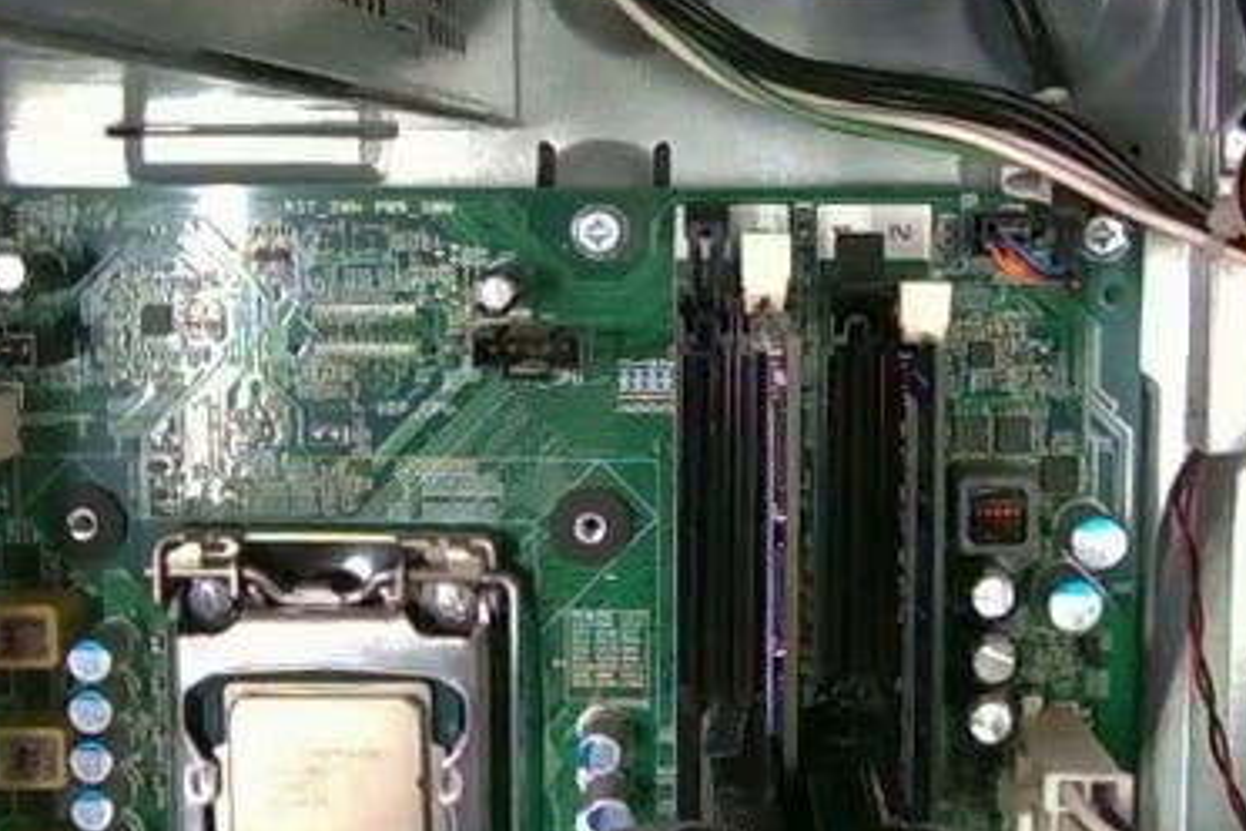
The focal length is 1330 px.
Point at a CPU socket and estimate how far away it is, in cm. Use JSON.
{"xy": [346, 665], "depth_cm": 19.0}
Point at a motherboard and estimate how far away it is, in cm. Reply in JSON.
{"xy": [145, 571], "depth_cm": 19.3}
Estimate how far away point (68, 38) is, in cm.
6.4
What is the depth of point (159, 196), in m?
0.193
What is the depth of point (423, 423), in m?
0.194
